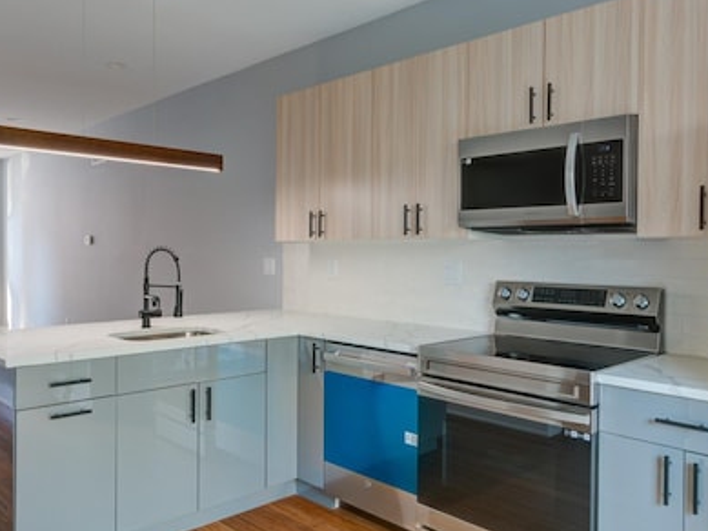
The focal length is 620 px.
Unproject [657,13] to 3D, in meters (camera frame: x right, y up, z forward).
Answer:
(1.08, 0.91, 2.28)

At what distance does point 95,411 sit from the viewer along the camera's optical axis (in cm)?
248

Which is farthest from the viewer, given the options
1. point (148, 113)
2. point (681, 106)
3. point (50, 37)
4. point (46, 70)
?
point (148, 113)

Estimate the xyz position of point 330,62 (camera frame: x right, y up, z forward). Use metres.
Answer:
(-0.16, 1.31, 3.93)

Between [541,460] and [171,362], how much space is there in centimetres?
157

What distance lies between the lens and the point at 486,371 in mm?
2425

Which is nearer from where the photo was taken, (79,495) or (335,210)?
(79,495)

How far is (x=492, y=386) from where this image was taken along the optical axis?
2.41 metres

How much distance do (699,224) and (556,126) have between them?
636 mm

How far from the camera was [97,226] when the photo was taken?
6.48 metres

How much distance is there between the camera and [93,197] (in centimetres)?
657

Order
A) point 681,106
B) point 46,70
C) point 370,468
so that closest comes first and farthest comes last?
point 681,106, point 370,468, point 46,70

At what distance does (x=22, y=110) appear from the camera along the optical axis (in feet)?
18.6

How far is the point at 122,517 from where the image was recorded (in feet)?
8.57

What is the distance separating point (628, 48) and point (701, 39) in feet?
0.78

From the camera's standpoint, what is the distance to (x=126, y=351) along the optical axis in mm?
2516

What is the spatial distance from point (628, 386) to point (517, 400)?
1.26 ft

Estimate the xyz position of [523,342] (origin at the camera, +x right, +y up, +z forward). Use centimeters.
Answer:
(74, -34, 281)

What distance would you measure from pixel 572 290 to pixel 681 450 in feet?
2.99

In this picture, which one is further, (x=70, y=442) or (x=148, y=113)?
(x=148, y=113)

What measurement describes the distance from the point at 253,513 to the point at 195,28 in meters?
2.82

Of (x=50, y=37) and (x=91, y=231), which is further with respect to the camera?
(x=91, y=231)

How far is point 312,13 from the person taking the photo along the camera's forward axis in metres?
3.51
